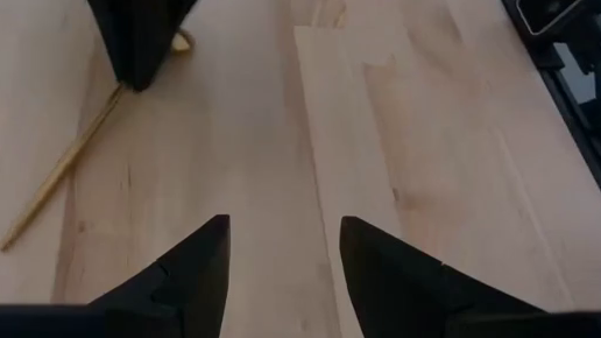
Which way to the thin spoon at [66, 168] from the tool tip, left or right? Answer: Left.
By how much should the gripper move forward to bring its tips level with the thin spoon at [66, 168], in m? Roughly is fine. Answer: About 0.10 m.
